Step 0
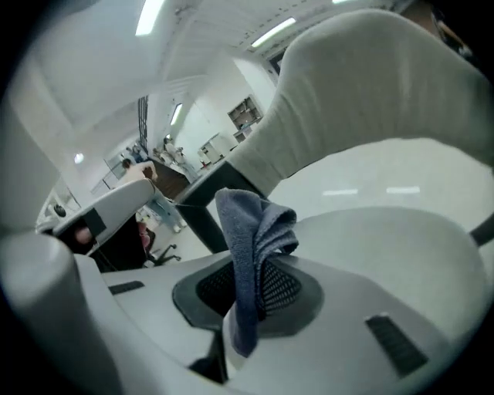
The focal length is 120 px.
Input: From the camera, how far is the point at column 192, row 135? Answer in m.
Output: 4.265m.
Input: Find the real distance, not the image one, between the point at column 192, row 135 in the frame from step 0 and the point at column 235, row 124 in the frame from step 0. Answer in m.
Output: 2.338m.
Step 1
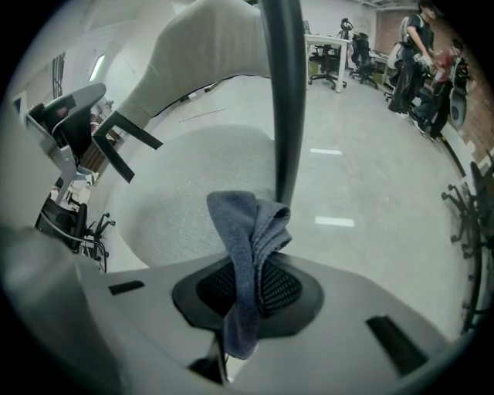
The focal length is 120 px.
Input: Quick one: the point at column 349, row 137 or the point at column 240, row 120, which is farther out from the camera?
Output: The point at column 240, row 120.
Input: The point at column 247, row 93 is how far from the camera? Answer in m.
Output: 1.536m.
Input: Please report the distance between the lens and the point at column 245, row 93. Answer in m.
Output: 1.552m.
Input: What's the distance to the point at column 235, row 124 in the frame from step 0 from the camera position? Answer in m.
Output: 3.048m.
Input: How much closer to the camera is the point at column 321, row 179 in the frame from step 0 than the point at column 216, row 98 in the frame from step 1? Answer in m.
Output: 0.768m.
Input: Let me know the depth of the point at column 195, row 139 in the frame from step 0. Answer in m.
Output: 4.387m.
